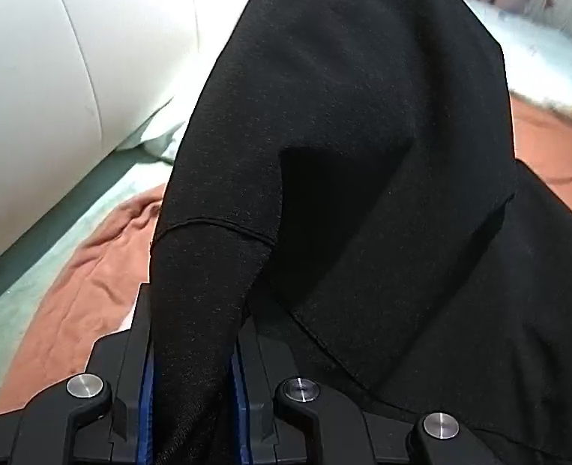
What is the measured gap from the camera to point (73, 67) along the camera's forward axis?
0.370 metres

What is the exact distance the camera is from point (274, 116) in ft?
0.367

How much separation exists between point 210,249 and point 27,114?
0.331 meters

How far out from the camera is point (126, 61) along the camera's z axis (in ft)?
1.474

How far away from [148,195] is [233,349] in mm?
436

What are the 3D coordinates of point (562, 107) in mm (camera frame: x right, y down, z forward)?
(696, -271, 955)

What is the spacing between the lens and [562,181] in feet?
2.511

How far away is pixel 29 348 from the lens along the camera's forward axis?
374mm

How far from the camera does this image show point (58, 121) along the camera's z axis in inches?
14.94

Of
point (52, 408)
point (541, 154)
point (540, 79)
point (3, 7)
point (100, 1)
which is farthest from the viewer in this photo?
point (540, 79)

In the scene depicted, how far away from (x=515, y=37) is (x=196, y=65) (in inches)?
40.82

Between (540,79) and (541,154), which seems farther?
(540,79)

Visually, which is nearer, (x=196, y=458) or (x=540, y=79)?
(x=196, y=458)

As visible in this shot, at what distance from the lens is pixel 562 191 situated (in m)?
0.742

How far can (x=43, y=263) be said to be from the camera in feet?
1.441

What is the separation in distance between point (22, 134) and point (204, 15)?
13.54 inches

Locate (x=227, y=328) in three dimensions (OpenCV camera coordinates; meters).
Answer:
(-0.011, 0.019, 0.090)
